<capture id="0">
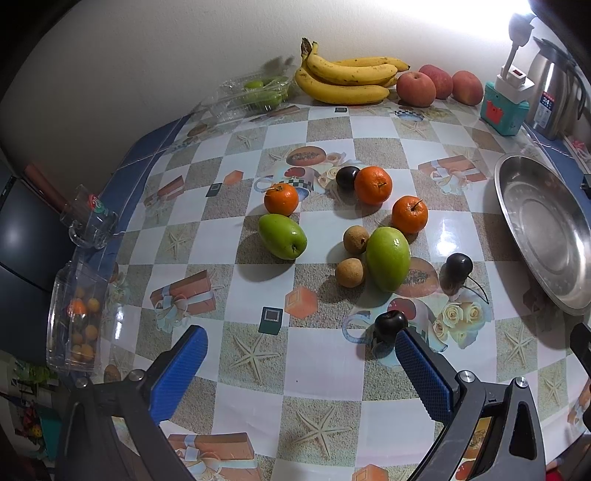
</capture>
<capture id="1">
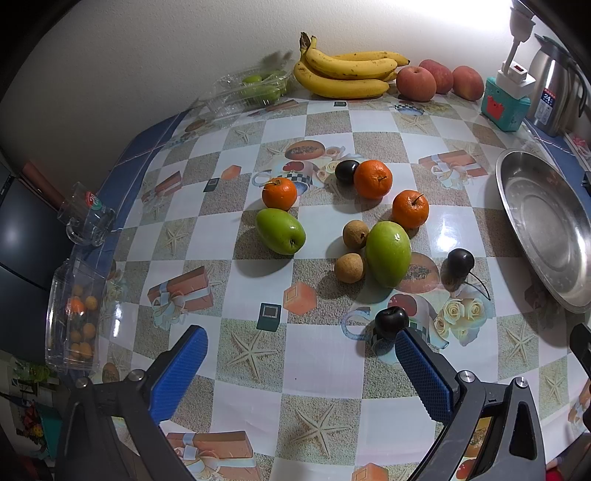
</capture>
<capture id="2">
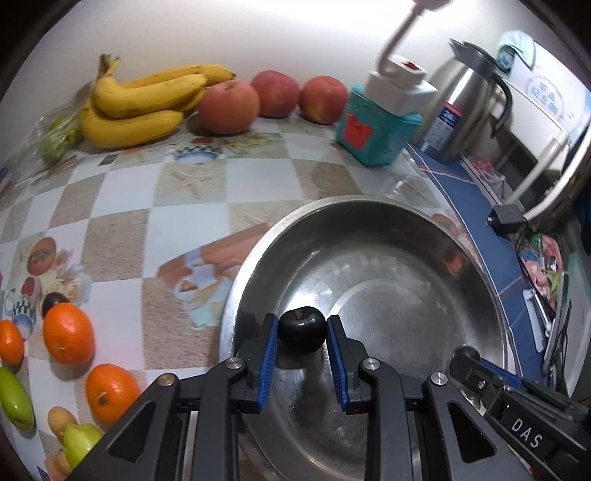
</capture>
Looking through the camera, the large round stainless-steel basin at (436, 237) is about 18.1 cm away.
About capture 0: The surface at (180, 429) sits 16.6 cm from the camera.
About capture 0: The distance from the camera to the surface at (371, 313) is 18.4 cm.
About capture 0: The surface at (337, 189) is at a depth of 24.9 cm.
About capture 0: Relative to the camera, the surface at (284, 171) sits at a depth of 27.8 cm.
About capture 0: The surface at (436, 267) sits 18.8 cm from the camera.
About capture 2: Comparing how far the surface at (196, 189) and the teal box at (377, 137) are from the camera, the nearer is the surface at (196, 189).
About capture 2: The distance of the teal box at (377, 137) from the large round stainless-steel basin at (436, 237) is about 13.0 cm.
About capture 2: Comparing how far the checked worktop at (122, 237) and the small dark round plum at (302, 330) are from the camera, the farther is the checked worktop.
